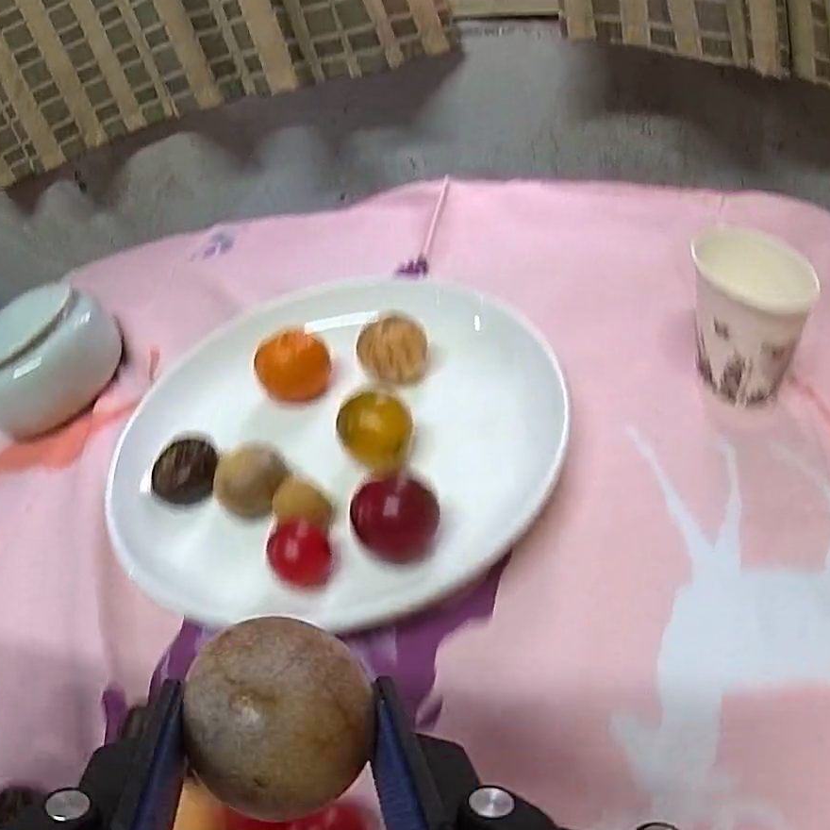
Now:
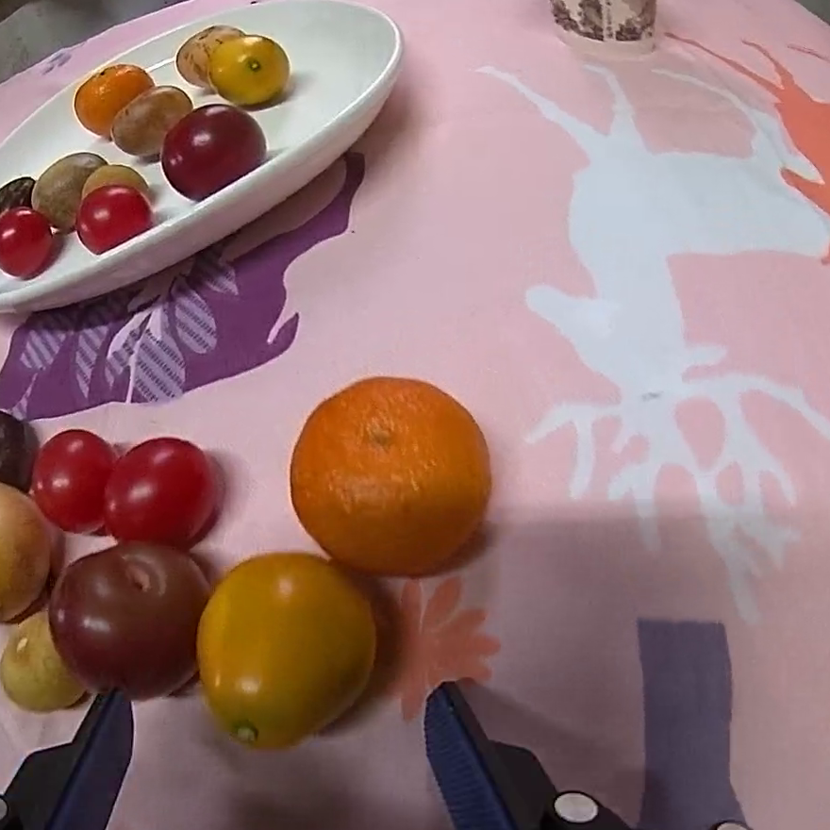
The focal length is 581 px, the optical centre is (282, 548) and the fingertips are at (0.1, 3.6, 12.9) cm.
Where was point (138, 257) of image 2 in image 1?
[319, 610]
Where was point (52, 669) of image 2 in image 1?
out of view
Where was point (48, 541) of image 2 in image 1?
out of view
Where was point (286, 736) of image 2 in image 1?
out of view
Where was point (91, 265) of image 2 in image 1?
[274, 598]
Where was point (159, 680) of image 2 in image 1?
out of view
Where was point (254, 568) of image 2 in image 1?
out of view
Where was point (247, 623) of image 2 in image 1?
out of view
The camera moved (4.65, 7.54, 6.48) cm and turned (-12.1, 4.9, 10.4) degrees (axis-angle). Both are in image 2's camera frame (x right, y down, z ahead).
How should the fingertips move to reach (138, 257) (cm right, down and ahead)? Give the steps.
Same point in image 1: (319, 610)
Lens distortion: too large to triangulate
Estimated depth ≈ 16.8 cm
Right of the camera ≈ -4.7 cm
Down from the camera ≈ -9.5 cm
From the fingertips = (right, down, depth) − fingertips = (-4.7, -9.5, 16.8) − (0.1, 3.6, 12.9) = (-4.8, -13.1, 3.9) cm
Would the fingertips close on that exact spot? no
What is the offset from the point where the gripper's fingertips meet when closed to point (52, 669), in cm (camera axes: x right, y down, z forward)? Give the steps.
Same point in image 1: out of view, so can't triangulate
Estimated depth ≈ 14.1 cm
Right of the camera ≈ -6.0 cm
Down from the camera ≈ 3.1 cm
From the fingertips = (right, down, depth) − fingertips = (-6.0, 3.1, 14.1) − (0.1, 3.6, 12.9) = (-6.1, -0.5, 1.2) cm
Would the fingertips close on that exact spot? no
